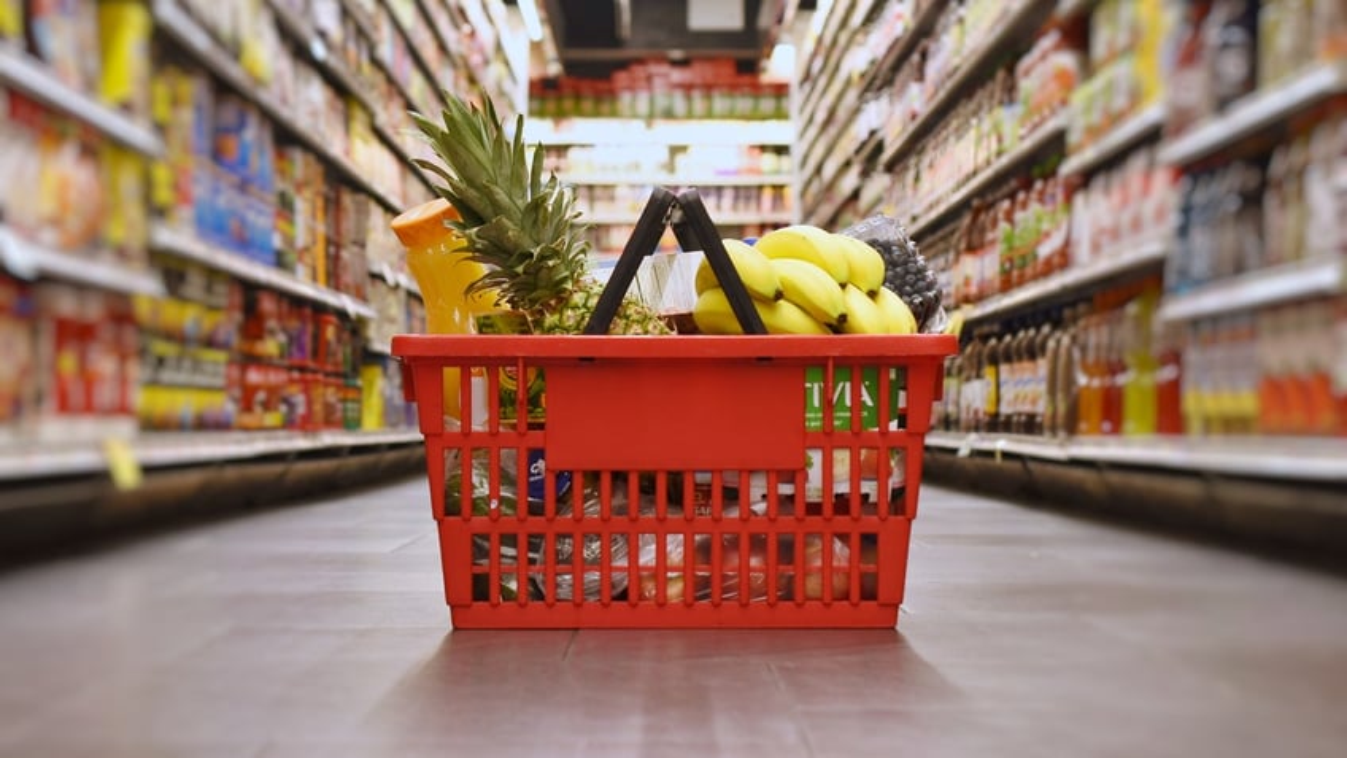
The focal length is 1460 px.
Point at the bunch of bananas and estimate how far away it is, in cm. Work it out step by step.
Location: (806, 286)
Endpoints: (696, 280), (906, 304)
Span in pixels = sqrt((906 - 696)^2 + (304 - 280)^2) = 211 px
Real span ≈ 17.3 cm
Depth = focal length * real span / span in pixels = 1460 * 17.3 / 211 = 119.7 cm
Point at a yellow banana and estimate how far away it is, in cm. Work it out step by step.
Location: (769, 312)
Endpoints: (693, 310), (831, 332)
Span in pixels = sqrt((831 - 693)^2 + (332 - 310)^2) = 140 px
Real span ≈ 11.4 cm
Depth = focal length * real span / span in pixels = 1460 * 11.4 / 140 = 118.9 cm
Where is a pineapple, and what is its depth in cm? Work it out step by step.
Location: (520, 223)
Endpoints: (443, 108), (612, 331)
Span in pixels = sqrt((612 - 443)^2 + (331 - 108)^2) = 280 px
Real span ≈ 22.7 cm
Depth = focal length * real span / span in pixels = 1460 * 22.7 / 280 = 118.4 cm
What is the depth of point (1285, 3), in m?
0.654
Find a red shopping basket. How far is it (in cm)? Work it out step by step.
Location: (674, 477)
Endpoints: (431, 477), (917, 472)
Span in pixels = sqrt((917 - 431)^2 + (477 - 472)^2) = 486 px
Real span ≈ 36.9 cm
Depth = focal length * real span / span in pixels = 1460 * 36.9 / 486 = 110.9 cm
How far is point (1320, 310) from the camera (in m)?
0.650
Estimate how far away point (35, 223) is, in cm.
66.6
